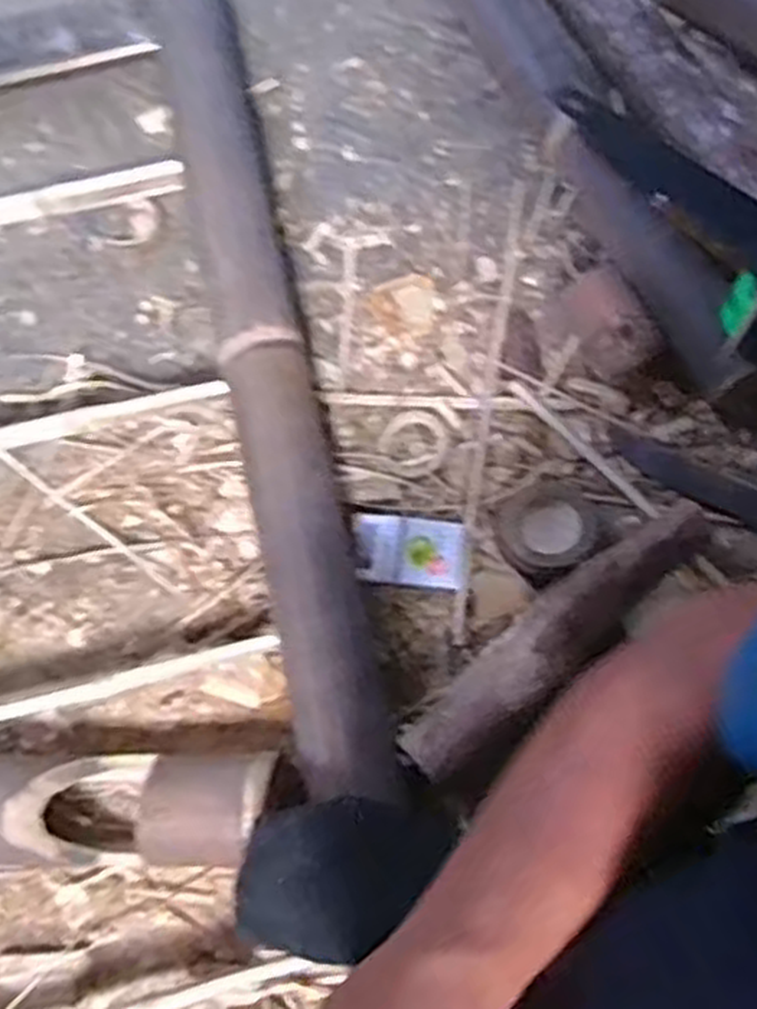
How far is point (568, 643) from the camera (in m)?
0.661
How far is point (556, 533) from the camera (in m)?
0.705
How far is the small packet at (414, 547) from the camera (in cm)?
72.6
